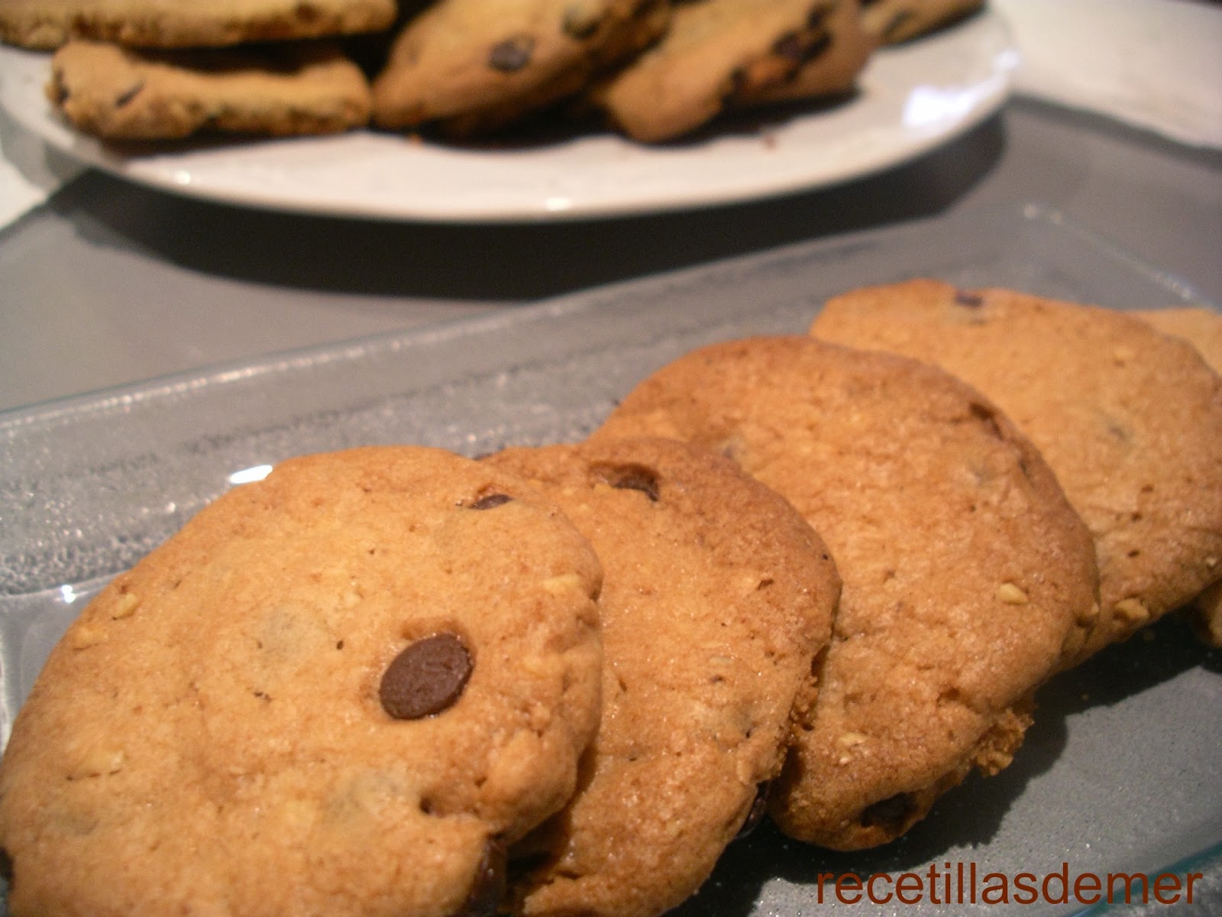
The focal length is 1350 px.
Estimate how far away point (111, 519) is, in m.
0.187
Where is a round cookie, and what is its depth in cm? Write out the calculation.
Location: (900, 564)
Edge pixels: (800, 336), (969, 769)
Apparent size = sqrt((969 - 800)^2 + (769 - 336)^2) = 465 px
Real size: about 5.7 cm
Distance from the camera = focal length * real size / apparent size = 1350 * 5.7 / 465 = 16.5 cm
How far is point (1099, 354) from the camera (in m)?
0.199
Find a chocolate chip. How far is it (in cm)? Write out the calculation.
Location: (425, 678)
Edge pixels: (384, 709), (464, 647)
Apparent size = sqrt((464 - 384)^2 + (709 - 647)^2) = 101 px
Real size: about 1.1 cm
Distance from the camera = focal length * real size / apparent size = 1350 * 1.1 / 101 = 14.7 cm
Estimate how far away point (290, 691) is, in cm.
14.2
